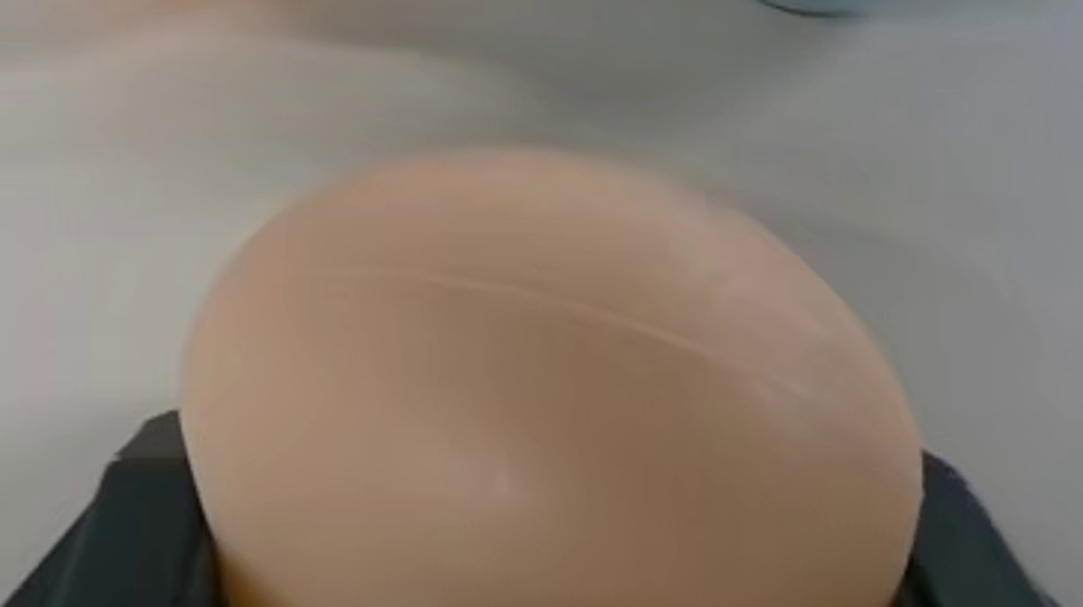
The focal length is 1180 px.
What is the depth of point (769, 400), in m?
0.069
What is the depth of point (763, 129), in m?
0.131
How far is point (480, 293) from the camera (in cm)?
7.1
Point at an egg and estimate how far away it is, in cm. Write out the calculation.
Location: (554, 456)
Opposite edges: (191, 452), (920, 452)
Span in the image = 920 - 191 = 729 px
Actual span ≈ 4.5 cm
Depth = focal length * actual span / span in the image = 1180 * 4.5 / 729 = 7.3 cm
